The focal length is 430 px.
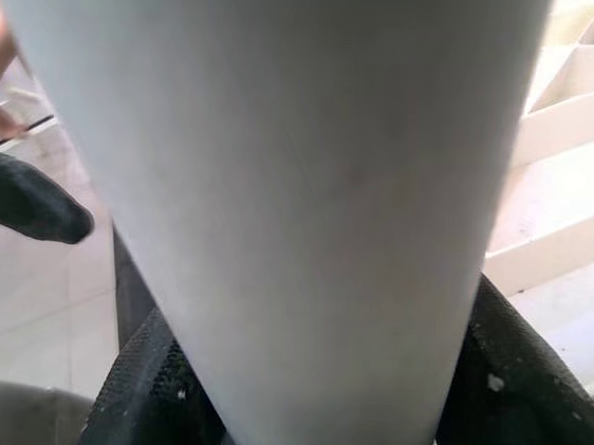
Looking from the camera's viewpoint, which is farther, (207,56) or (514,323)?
(514,323)

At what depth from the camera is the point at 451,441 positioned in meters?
0.065

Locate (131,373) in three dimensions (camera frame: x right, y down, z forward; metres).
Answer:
(-0.024, 0.022, 0.061)

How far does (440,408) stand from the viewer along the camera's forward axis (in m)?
0.064

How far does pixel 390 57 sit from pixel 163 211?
1.15 inches

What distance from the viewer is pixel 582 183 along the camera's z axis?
217mm

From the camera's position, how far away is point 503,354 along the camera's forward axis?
6.2 centimetres

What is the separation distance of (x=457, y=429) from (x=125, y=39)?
0.067m

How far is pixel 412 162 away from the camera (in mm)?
45

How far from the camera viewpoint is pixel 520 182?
22.8 centimetres

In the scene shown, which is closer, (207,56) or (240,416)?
(207,56)

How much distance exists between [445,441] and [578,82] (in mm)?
297

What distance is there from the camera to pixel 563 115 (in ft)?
0.803

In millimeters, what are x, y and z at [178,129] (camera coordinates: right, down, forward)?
(-12, -9, 42)

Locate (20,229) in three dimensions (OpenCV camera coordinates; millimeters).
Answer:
(-122, 3, 183)

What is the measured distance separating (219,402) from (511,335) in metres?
0.043

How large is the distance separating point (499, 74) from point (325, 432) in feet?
0.157

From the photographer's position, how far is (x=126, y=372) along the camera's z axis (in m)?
0.061

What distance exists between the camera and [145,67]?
0.039m

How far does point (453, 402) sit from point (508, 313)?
0.62 inches
